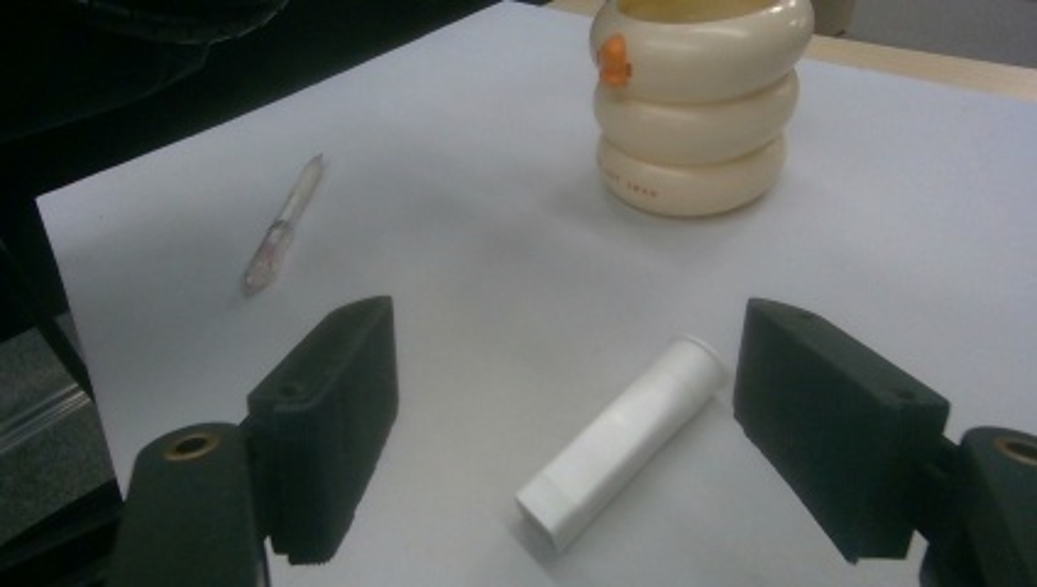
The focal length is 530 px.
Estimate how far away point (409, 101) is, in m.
0.451
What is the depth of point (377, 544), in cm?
18.8
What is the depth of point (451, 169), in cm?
36.1
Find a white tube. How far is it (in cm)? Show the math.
Pixel: (624, 441)
Opposite edges: (537, 525), (710, 352)
Apparent span = sqrt((710 - 537)^2 + (525 - 352)^2) = 245 px
True span ≈ 8.8 cm
Distance from the camera = focal length * true span / apparent span = 530 * 8.8 / 245 = 19.0 cm
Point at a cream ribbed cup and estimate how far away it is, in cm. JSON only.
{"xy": [695, 103], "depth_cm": 23.9}
